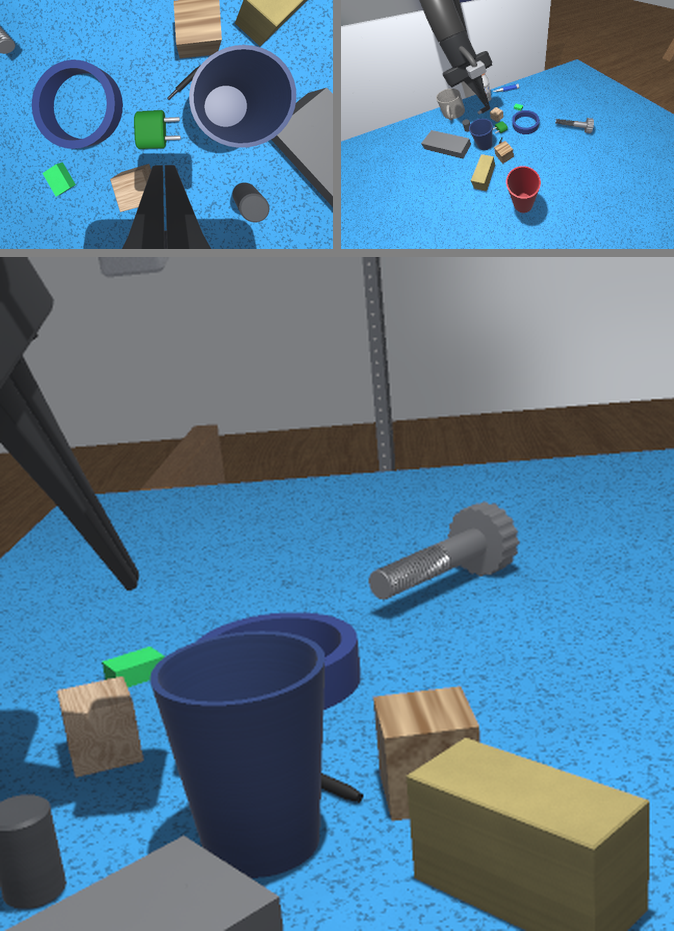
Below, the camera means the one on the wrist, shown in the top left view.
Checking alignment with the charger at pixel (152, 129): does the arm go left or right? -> That's left.
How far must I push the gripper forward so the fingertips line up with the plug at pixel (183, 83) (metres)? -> The plug at pixel (183, 83): 0.114 metres.
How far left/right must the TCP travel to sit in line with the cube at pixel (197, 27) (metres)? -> Something like 0.031 metres right.
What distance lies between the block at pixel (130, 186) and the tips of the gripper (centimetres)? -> 8.9 centimetres away.
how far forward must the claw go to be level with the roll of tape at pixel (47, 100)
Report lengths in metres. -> Roughly 0.127 metres ahead of the tips.
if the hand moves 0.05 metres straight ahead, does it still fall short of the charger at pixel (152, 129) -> Yes
